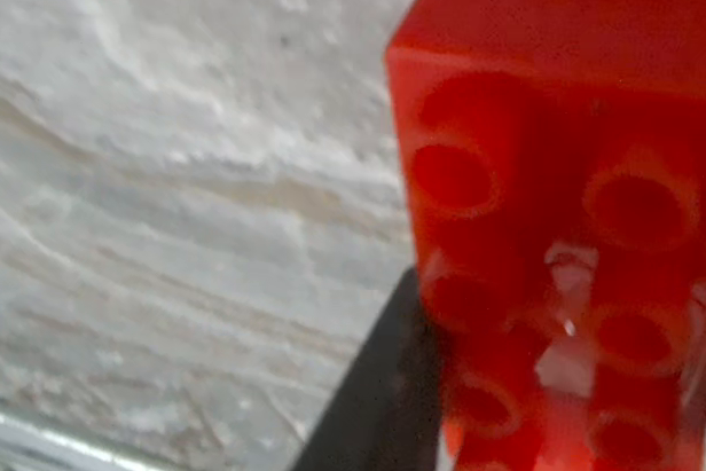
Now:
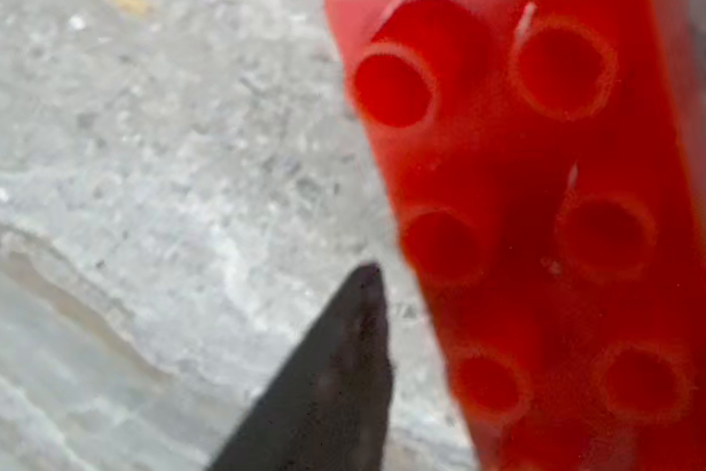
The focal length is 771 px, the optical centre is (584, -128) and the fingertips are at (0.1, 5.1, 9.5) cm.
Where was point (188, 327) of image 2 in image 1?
[89, 100]
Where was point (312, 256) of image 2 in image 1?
out of view
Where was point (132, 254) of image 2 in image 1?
[10, 31]
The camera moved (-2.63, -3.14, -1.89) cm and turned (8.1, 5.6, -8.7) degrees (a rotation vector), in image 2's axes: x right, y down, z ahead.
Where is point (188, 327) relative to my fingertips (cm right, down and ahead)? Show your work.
In image 1: (89, 100)
Lens distortion: small
Without the rotation = (89, 100) rotated by (-8.1, -5.6, 8.7) degrees = (-96, 151)
Parallax in x = -96 - 188 = -284 px
Pixels from centre = -96 - 584 = -680 px
Depth = (focal length × move right - pixels from centre × move ahead) / parallax = (771 × (-2.63) - (-680) × (-1.89)) / (-284) = (-2027.73 - 1285.2) / (-284) = -3312.93 / (-284) = 11.7 cm
Right of the camera ≈ -6.0 cm
Down from the camera ≈ 6.4 cm
From the fingertips = (right, down, depth) - fingertips = (-6.0, 6.4, 11.7) - (0.1, 5.1, 9.5) = (-6.1, 1.3, 2.2) cm
Between the fingers? no
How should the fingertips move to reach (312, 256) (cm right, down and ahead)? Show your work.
In image 1: out of view, so can't triangulate
Estimated depth ≈ 10.8 cm
Right of the camera ≈ -3.8 cm
Down from the camera ≈ 5.0 cm
From the fingertips = (right, down, depth) - fingertips = (-3.8, 5.0, 10.8) - (0.1, 5.1, 9.5) = (-3.9, -0.1, 1.3) cm
Between the fingers? maybe
